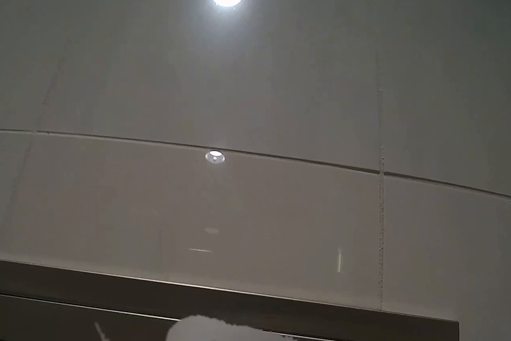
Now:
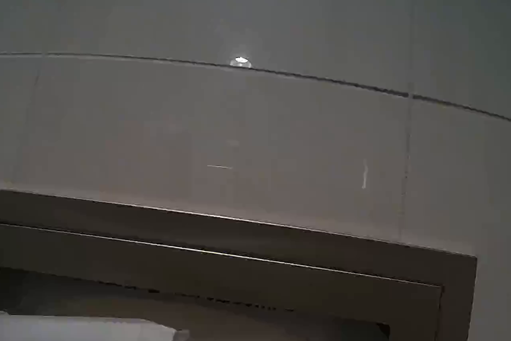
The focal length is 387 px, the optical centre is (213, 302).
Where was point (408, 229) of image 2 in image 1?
[388, 297]
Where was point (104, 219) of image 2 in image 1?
[85, 289]
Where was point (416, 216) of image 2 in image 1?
[394, 284]
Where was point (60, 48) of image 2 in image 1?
[50, 127]
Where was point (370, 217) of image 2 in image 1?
[350, 286]
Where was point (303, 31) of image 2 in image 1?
[278, 116]
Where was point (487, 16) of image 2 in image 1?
[451, 94]
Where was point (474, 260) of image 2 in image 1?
[456, 324]
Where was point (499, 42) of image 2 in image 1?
[464, 118]
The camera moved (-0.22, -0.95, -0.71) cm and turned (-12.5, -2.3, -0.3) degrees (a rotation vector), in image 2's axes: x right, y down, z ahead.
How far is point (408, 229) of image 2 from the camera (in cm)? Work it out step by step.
Match in image 1: (388, 297)
Lens distortion: too large to triangulate
Depth by eye ≈ 27.6 cm
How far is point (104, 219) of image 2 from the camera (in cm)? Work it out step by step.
Match in image 1: (85, 289)
Lens distortion: small
Without the rotation = (85, 289) rotated by (12.5, 2.3, 0.3) degrees = (99, 203)
Disparity in y = 203 − 219 = -16 px
Pixels from centre = 203 − 302 = -99 px
Depth = (focal length × move down − pixels from centre × move ahead) ÷ disparity = (387 × (-0.95) − (-99) × (-0.71)) ÷ (-16) = (-367.65 − 70.29) ÷ (-16) = -437.94 ÷ (-16) = 27.4 cm
